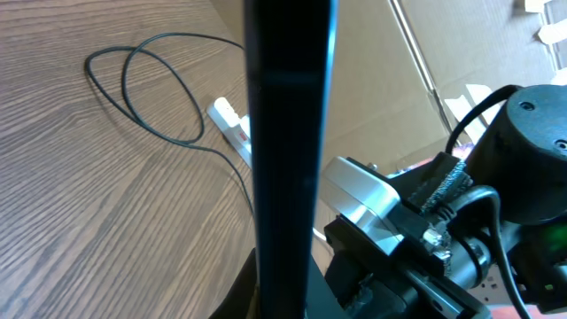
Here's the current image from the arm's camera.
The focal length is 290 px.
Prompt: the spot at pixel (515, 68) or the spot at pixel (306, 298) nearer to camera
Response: The spot at pixel (306, 298)

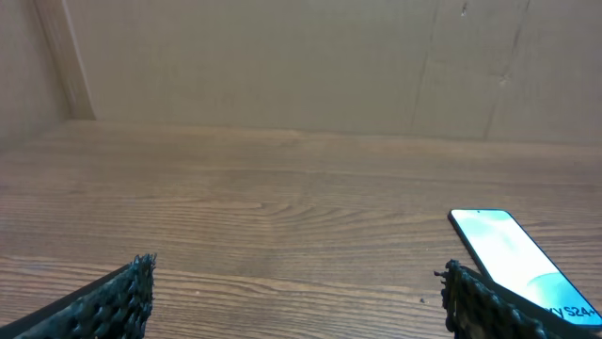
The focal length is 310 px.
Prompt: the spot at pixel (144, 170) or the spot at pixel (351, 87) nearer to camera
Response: The spot at pixel (144, 170)

